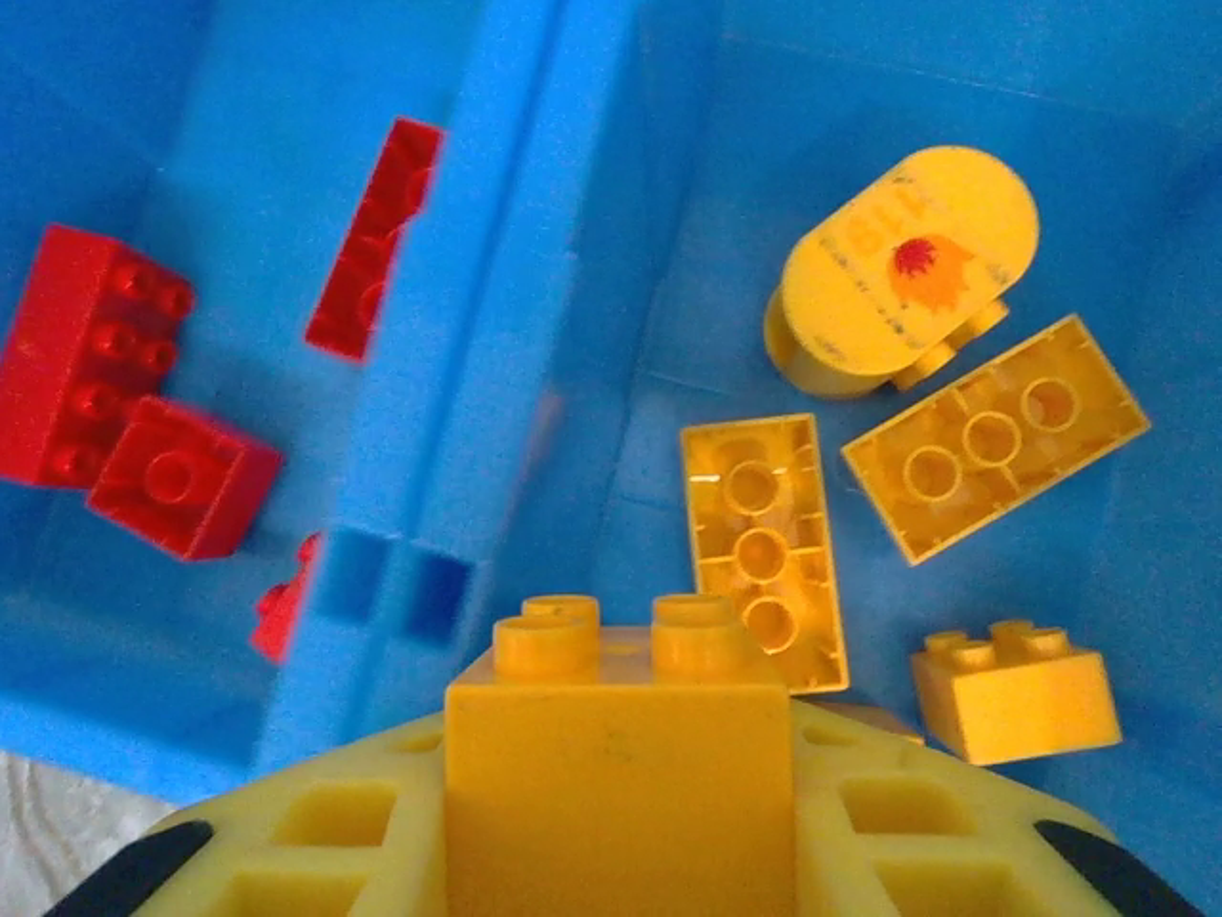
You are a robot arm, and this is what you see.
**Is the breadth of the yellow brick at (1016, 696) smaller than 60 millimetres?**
yes

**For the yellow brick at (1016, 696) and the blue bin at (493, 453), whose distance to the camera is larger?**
the yellow brick

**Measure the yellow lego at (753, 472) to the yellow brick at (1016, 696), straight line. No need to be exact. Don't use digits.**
seventy-four millimetres

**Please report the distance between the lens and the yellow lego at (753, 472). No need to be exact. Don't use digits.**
one hundred eighty-one millimetres

